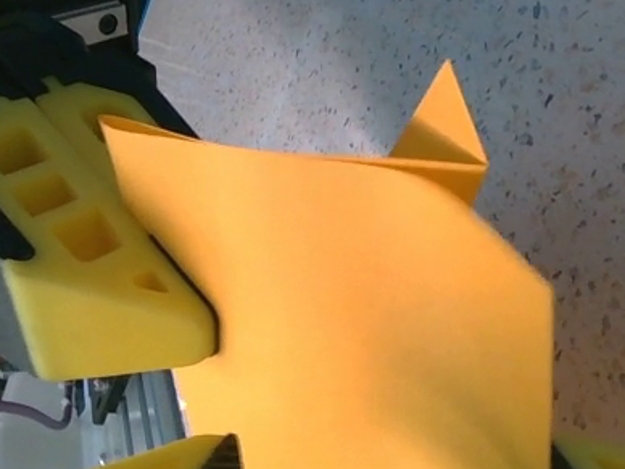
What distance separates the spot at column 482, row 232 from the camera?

approx. 77 mm

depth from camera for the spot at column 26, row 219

approx. 123 mm

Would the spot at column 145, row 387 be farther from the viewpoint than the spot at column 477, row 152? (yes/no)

yes

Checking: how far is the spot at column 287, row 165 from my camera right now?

approx. 96 mm

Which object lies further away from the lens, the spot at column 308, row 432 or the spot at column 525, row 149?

the spot at column 525, row 149

